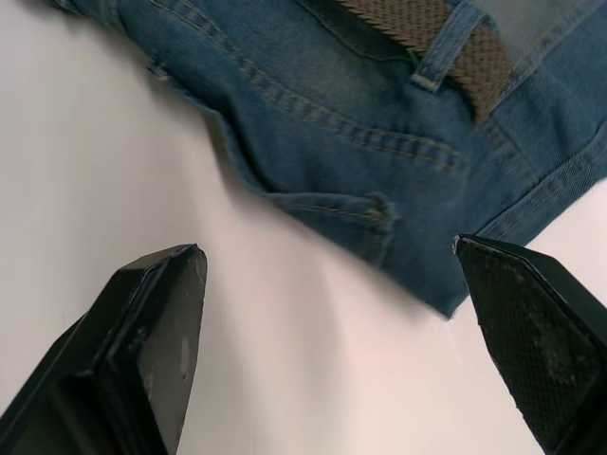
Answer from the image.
(1) I'd like to know which is nearer the camera: the point at <532, 355> or the point at <340, 322>.
Solution: The point at <532, 355>.
(2) Camera-to-point at <179, 373> range?
Solution: About 7.5cm.
(3) The point at <228, 191> is how far from the camera?
Solution: About 18.1cm.
(4) Does the point at <538, 294> sit beyond the 5cm mark from the camera?
Solution: Yes.
